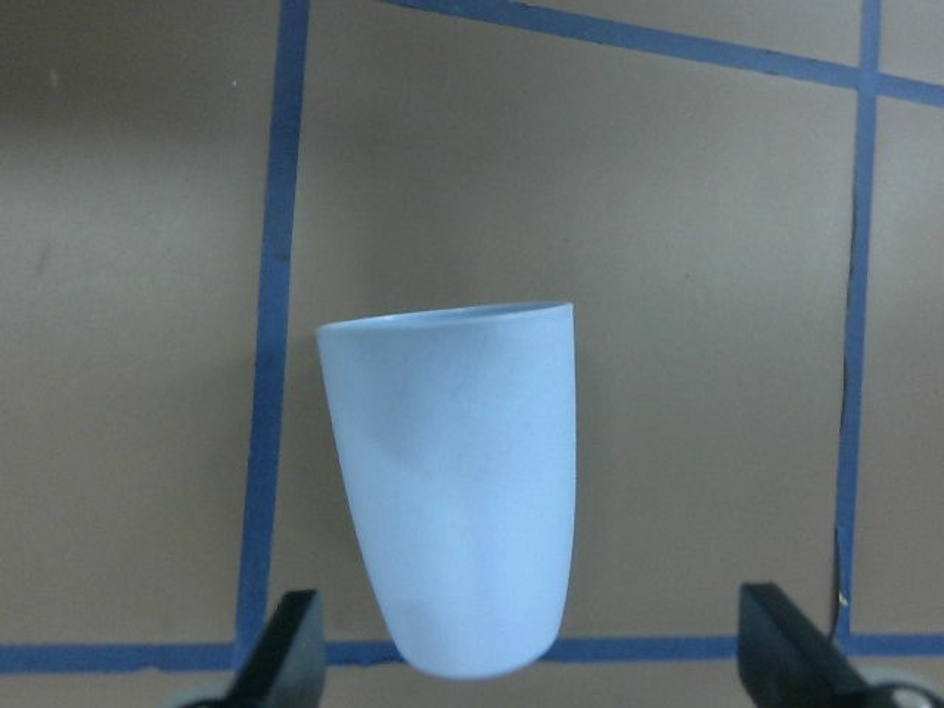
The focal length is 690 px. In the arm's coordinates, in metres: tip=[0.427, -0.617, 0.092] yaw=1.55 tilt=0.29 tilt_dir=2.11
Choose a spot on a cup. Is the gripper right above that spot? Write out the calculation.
Cup: pixel (450, 401)
Where the gripper would land: (486, 565)
Error right in the image ≈ -0.012 m
Error up in the image ≈ 0.047 m
Image right, in the arm's axes = (cos(yaw), sin(yaw)) = (cos(1.55), sin(1.55)) = (0.021, 1.000)
Image up, in the arm's axes = (-sin(yaw), cos(yaw)) = (-1.000, 0.021)
Move = error right · image right + error up · image up = -0.012 · (0.021, 1.000) + 0.047 · (-1.000, 0.021) = (-0.047, -0.011) m
Target = tip + move = (0.427, -0.617) + (-0.047, -0.011) = (0.380, -0.628) m
Length of the move = √((-0.047)² + (-0.011)²) = 0.048 m
Lined up (within 0.02 m)? 0.048 ≥ 0.02, so no
